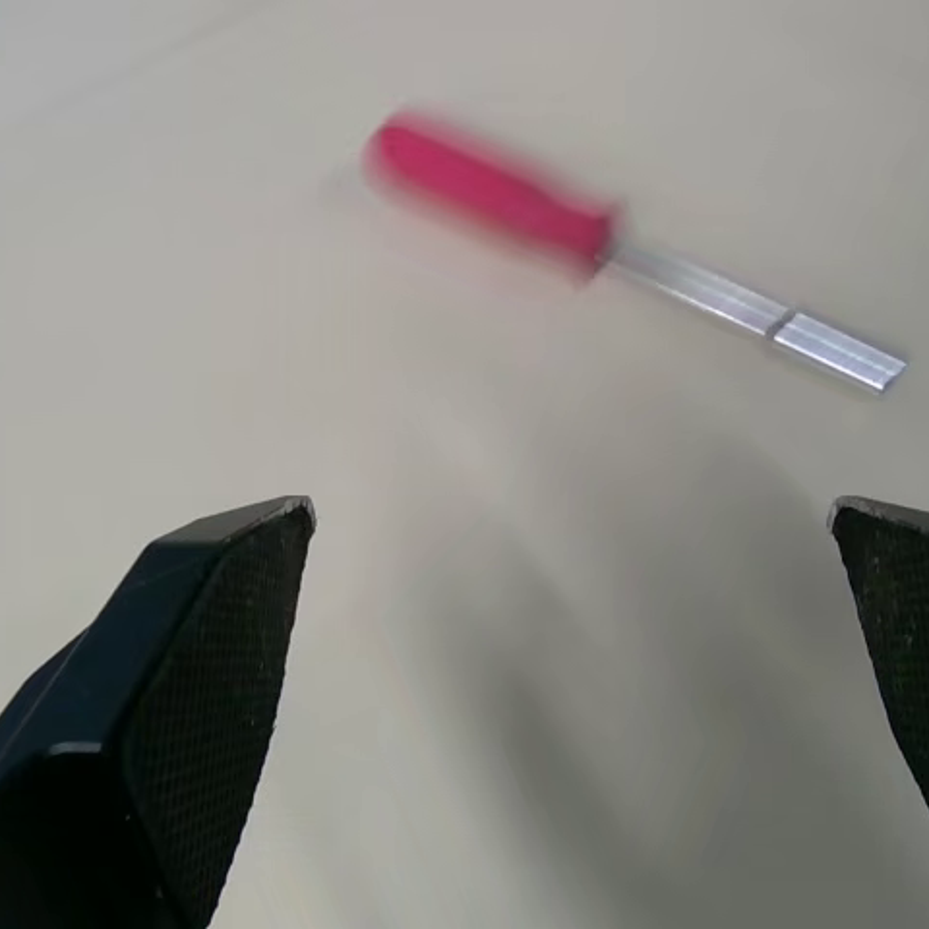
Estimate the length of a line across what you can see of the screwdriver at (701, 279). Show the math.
True span ≈ 16.8 cm
Edges: (375, 133), (901, 370)
Span in the image = √((901 − 375)² + (370 − 133)²) = 577 px
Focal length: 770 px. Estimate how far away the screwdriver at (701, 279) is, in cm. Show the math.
Depth = focal length × true span / span in the image = 770 × 16.8 / 577 = 22.4 cm
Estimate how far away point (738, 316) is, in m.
0.212
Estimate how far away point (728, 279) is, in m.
0.220
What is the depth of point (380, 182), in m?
0.254
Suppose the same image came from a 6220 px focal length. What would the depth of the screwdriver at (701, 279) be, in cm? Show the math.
Depth = focal length × true span / span in the image = 6220 × 16.8 / 577 = 181.1 cm
